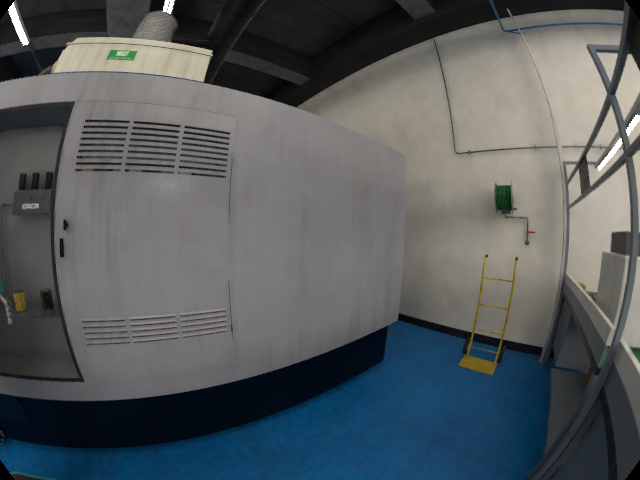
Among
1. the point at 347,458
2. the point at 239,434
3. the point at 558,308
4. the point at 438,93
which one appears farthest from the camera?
the point at 438,93

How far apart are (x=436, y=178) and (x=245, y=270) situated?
2.762 metres

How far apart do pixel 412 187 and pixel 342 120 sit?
2116mm

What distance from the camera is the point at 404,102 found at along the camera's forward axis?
10.153 feet

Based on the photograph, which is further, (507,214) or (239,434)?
(507,214)

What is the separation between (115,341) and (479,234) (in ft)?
11.037

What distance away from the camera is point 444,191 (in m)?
2.743

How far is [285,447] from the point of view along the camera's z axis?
1.051m

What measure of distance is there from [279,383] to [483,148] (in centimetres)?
325.0

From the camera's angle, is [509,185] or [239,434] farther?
[509,185]

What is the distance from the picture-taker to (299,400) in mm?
1484

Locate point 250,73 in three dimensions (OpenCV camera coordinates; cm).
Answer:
(-179.4, -429.8, 479.3)

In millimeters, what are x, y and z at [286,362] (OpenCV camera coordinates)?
(-209, 765, 1315)

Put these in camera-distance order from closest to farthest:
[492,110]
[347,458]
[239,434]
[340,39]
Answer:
[347,458] < [239,434] < [492,110] < [340,39]

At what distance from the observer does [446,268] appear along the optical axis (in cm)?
274.2

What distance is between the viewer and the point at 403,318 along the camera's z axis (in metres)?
3.237

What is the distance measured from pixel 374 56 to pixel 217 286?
4449 mm

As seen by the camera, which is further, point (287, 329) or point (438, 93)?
point (438, 93)

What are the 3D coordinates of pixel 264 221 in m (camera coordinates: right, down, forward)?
(-0.287, -0.096, 1.186)

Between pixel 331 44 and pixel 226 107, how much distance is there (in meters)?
4.529

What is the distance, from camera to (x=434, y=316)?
284.6 centimetres

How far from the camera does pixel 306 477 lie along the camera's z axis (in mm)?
818

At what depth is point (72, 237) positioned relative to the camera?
0.579 meters
